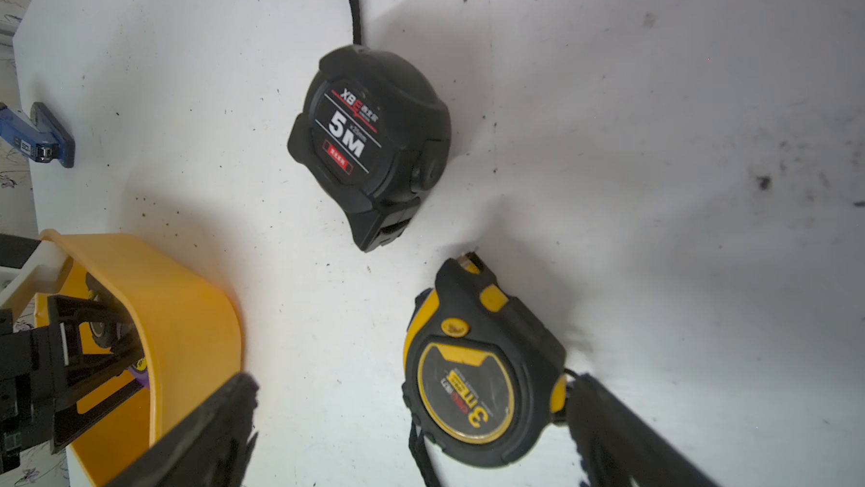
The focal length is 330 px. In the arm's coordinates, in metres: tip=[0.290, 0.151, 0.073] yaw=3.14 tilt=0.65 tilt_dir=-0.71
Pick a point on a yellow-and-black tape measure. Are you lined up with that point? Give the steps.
Yellow-and-black tape measure: at (480, 371)
Going straight down, the gripper lands at: (452, 342)
Error right in the image ~ 0.012 m
Error up in the image ~ -0.008 m
Image right, in the arm's axes = (cos(yaw), sin(yaw)) = (cos(3.14), sin(3.14)) = (-1.000, 0.002)
Image up, in the arm's axes = (-sin(yaw), cos(yaw)) = (-0.002, -1.000)
Move = error right * image right + error up * image up = 0.012 * (-1.000, 0.002) + (-0.008) * (-0.002, -1.000) = (-0.012, 0.008) m
New position = tip + move = (0.290, 0.151) + (-0.012, 0.008) = (0.278, 0.159) m
Distance to move = sqrt((-0.012)**2 + 0.008**2) = 0.014 m
Lined up (within 0.02 m)? 0.014 < 0.02, so yes
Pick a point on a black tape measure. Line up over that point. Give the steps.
Black tape measure: at (370, 144)
Going straight down, the gripper lands at: (452, 342)
Error right in the image ~ -0.033 m
Error up in the image ~ 0.071 m
Image right, in the arm's axes = (cos(yaw), sin(yaw)) = (cos(3.14), sin(3.14)) = (-1.000, 0.002)
Image up, in the arm's axes = (-sin(yaw), cos(yaw)) = (-0.002, -1.000)
Move = error right * image right + error up * image up = -0.033 * (-1.000, 0.002) + 0.071 * (-0.002, -1.000) = (0.033, -0.071) m
New position = tip + move = (0.290, 0.151) + (0.033, -0.071) = (0.323, 0.080) m
Distance to move = sqrt(0.033**2 + (-0.071)**2) = 0.078 m
Lined up to begin with (within 0.02 m)? 0.078 >= 0.02, so no
